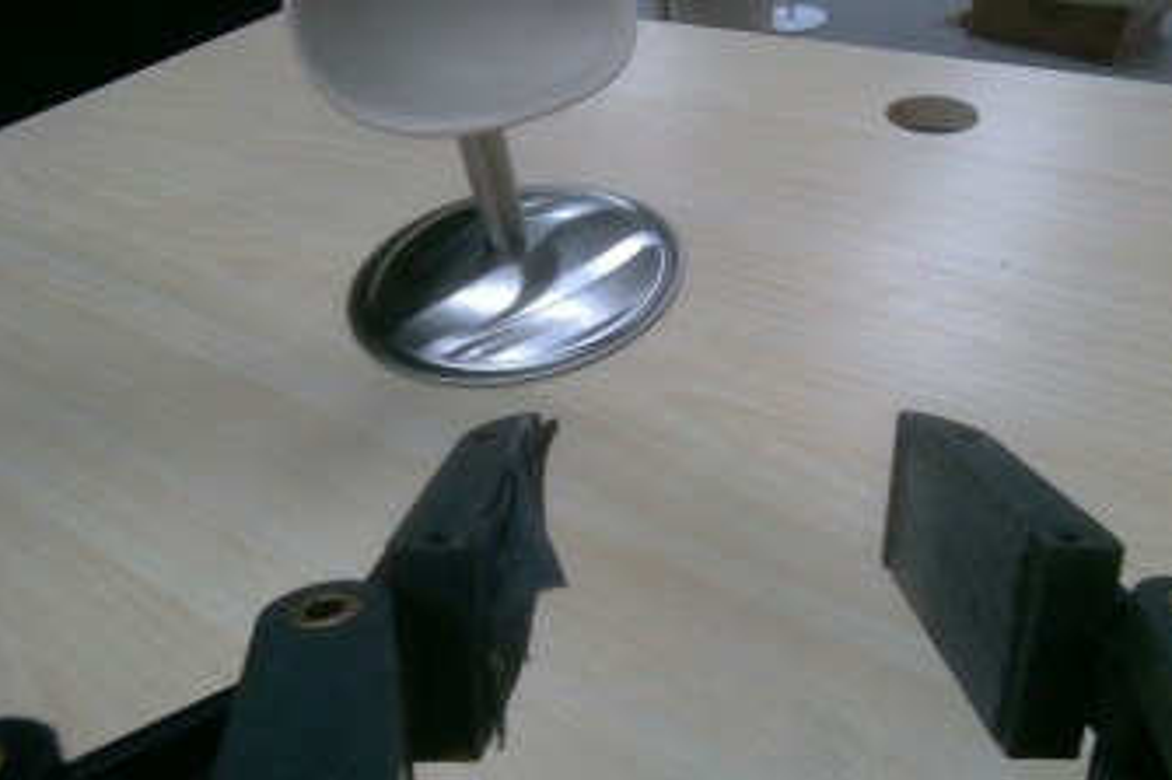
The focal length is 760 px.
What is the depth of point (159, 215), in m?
0.405
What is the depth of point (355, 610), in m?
0.066
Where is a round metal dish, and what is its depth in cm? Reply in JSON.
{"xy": [474, 313], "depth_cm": 31.8}
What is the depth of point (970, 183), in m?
0.367
